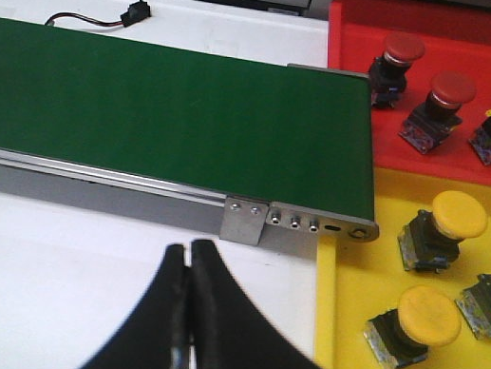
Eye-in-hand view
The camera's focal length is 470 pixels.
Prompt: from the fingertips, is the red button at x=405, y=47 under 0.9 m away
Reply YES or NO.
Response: YES.

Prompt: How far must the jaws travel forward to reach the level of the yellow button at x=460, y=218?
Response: 0.203 m.

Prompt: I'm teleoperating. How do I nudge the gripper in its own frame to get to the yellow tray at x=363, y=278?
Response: Move 0.141 m right, 0.164 m down and 0.230 m forward.

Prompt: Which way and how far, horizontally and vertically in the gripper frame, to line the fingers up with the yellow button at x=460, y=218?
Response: Go 0.192 m right and 0.093 m down.

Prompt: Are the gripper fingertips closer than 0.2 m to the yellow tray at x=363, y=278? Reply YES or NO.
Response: NO.

